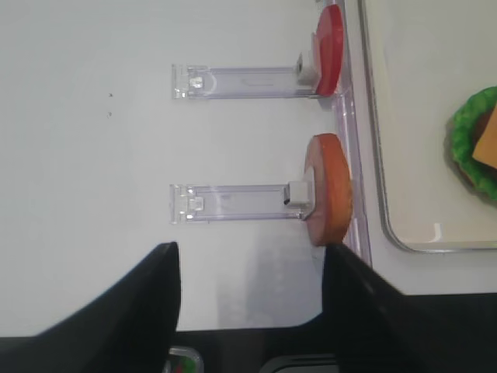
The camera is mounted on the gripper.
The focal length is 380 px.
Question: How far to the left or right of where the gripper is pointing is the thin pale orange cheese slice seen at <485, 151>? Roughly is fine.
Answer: right: 21 cm

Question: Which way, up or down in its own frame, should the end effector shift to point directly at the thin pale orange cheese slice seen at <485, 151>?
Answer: down

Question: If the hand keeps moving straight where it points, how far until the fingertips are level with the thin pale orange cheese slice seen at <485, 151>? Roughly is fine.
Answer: 21 cm

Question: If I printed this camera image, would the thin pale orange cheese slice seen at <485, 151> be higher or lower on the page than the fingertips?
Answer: higher

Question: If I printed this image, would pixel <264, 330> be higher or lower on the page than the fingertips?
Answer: lower

